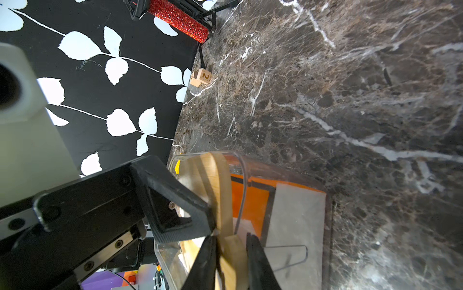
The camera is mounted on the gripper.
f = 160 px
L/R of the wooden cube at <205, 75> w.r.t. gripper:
left
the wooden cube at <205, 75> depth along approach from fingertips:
42.4 cm
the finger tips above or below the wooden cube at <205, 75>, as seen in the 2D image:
below
